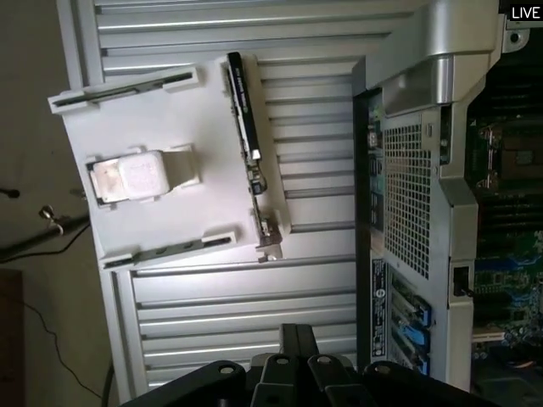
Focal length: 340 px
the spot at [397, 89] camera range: 262 mm
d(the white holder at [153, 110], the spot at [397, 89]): 233 mm
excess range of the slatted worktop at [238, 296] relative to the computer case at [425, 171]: 159 mm
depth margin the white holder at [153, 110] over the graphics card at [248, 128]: 65 mm
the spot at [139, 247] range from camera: 364 mm
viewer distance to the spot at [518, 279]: 376 mm
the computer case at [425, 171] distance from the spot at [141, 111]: 273 mm
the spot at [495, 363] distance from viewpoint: 379 mm
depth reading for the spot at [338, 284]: 385 mm
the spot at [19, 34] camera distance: 1109 mm
